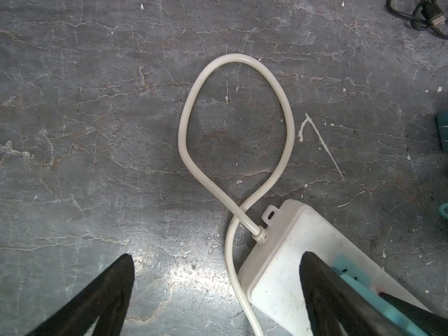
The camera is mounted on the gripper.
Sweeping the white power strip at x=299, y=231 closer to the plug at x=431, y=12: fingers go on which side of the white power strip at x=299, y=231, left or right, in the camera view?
left
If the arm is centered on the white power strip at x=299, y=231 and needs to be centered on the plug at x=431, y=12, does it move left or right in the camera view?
right
